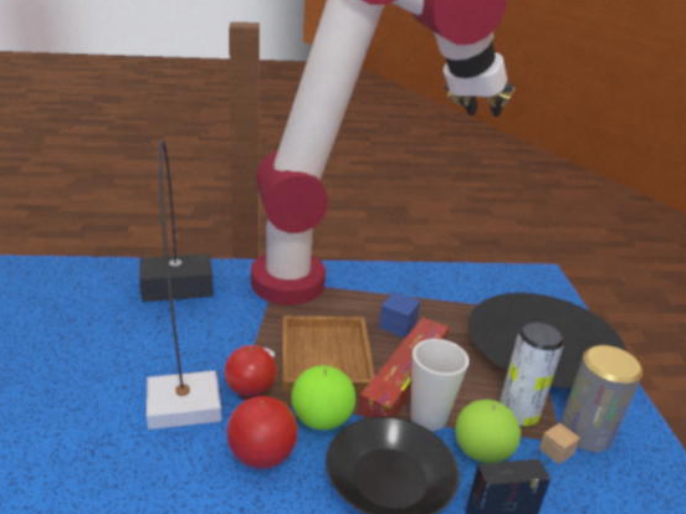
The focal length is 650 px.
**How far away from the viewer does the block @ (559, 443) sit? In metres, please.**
Depth: 0.791 m.

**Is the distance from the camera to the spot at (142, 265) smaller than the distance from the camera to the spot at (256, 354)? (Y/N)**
N

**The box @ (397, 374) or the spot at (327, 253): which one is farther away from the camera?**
Looks like the spot at (327, 253).

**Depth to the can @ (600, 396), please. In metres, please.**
Somewhere near 0.777 m.

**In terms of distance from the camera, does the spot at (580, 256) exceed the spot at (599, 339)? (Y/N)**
Y

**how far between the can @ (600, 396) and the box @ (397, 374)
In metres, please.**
Around 0.246 m, point to point.

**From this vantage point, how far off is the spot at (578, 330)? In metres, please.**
Estimated at 1.028 m.

